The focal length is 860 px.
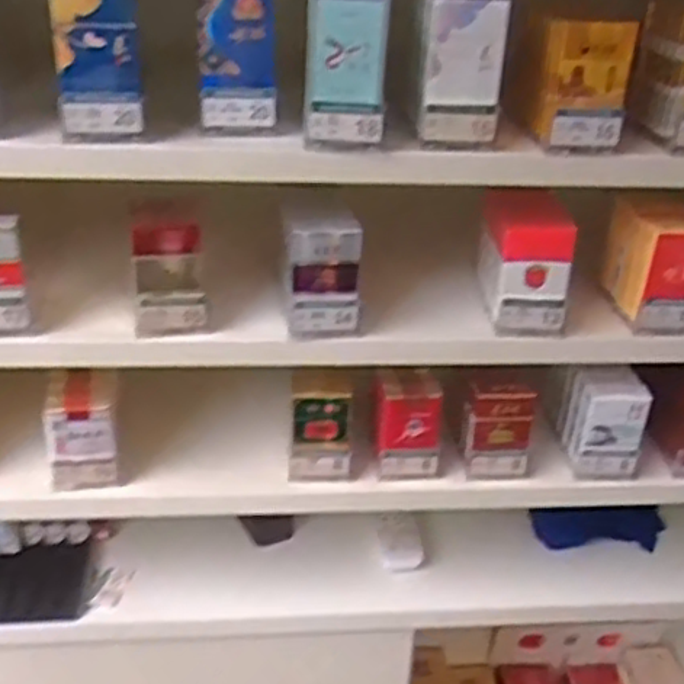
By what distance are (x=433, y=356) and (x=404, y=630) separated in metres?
0.359

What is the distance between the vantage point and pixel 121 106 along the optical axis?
632 mm

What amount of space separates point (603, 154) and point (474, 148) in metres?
0.102

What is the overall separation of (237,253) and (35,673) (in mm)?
524

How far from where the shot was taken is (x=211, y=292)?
0.859m

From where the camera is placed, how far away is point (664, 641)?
1478 millimetres

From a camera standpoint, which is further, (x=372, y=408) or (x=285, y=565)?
(x=285, y=565)

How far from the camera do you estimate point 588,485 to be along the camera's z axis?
85.1 centimetres

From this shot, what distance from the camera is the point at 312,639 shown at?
3.144 ft

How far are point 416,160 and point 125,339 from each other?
0.926ft

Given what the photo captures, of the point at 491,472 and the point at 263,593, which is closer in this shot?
the point at 491,472

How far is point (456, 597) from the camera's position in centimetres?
94.9

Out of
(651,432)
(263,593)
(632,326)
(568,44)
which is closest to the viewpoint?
(568,44)

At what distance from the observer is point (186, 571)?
0.969 m

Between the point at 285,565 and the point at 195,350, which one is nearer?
the point at 195,350

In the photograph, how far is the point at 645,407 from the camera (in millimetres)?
810

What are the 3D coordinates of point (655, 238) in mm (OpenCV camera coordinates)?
(265, -87, 725)

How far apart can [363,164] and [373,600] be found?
20.11 inches

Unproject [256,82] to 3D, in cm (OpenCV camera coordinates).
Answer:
(-6.6, -20.0, 66.6)

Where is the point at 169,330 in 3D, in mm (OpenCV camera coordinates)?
(-146, -10, 731)

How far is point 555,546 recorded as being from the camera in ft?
3.287

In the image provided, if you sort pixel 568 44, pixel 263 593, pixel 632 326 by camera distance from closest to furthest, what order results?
pixel 568 44 < pixel 632 326 < pixel 263 593

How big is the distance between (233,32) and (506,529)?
0.629m
